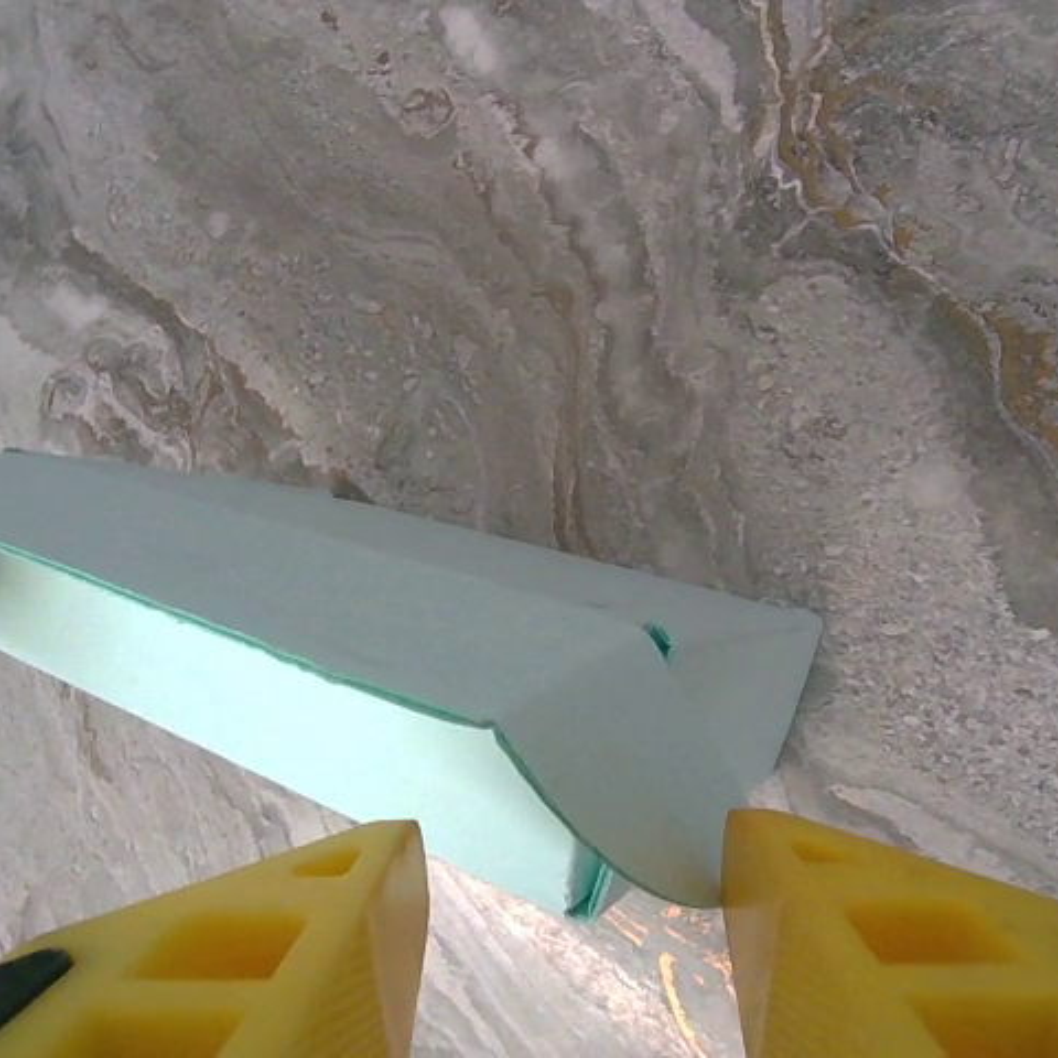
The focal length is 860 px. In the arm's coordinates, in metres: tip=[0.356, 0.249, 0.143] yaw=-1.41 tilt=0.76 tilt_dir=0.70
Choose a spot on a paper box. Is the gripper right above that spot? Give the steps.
Paper box: pixel (569, 715)
Where the gripper would land: (605, 843)
Offset right in the picture ≈ 0.000 m
Offset up in the picture ≈ 0.015 m
Picture right, in the arm's axes = (cos(yaw), sin(yaw)) = (cos(-1.41), sin(-1.41)) = (0.160, -0.987)
Picture up, in the arm's axes = (-sin(yaw), cos(yaw)) = (0.987, 0.160)
Move = offset right · picture right + offset up · picture up = 0.000 · (0.160, -0.987) + 0.015 · (0.987, 0.160) = (0.015, 0.002) m
Target = tip + move = (0.356, 0.249) + (0.015, 0.002) = (0.371, 0.251) m
Length of the move = √(0.015² + 0.002²) = 0.015 m
Lined up (within 0.02 m)? 0.015 < 0.02, so yes
